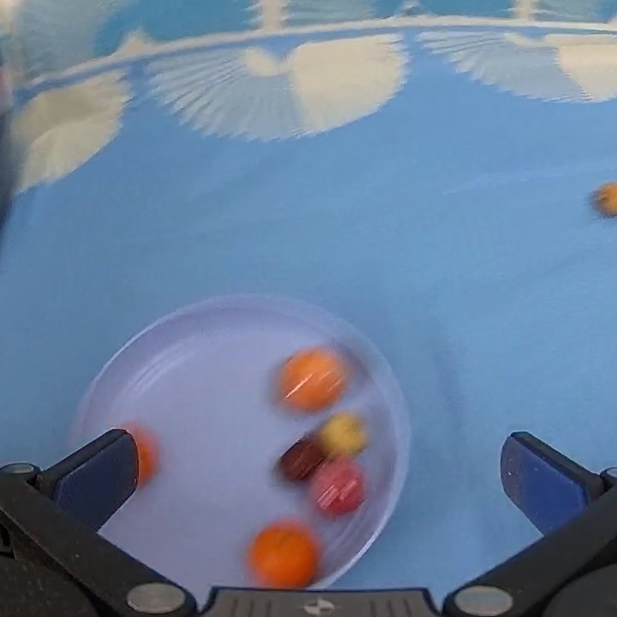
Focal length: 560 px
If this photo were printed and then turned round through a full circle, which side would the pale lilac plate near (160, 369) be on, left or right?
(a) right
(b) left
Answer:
(b) left
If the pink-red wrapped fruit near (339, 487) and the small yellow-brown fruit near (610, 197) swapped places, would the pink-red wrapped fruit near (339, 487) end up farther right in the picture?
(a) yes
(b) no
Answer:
(a) yes
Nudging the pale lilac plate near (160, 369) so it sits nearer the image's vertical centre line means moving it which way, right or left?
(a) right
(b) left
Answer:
(a) right
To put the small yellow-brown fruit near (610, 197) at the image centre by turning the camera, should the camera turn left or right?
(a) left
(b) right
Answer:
(b) right
